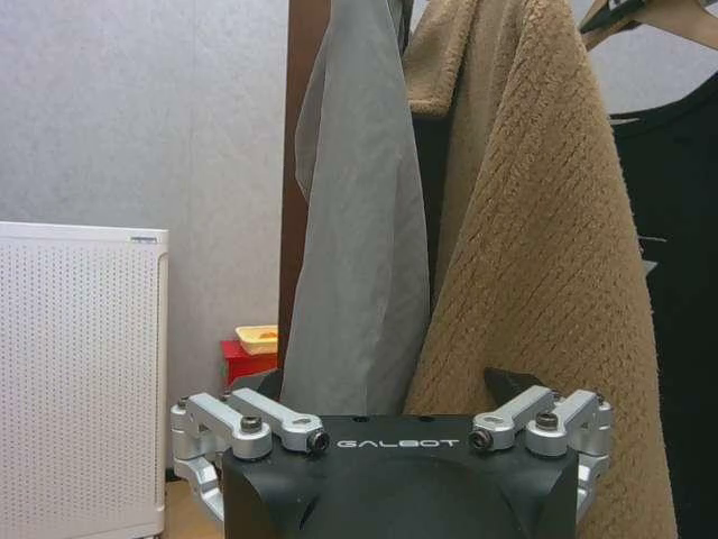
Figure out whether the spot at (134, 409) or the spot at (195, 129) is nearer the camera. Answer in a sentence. The closer one is the spot at (134, 409).
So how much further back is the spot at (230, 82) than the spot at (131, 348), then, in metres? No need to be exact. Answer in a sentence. It's 0.4 m farther away.
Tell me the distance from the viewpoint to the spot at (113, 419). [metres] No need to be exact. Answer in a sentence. It's about 1.3 m away.
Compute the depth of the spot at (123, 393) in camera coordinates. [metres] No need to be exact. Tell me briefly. Maybe 1.3 m.
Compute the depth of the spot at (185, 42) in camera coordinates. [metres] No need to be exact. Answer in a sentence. It's 1.7 m away.
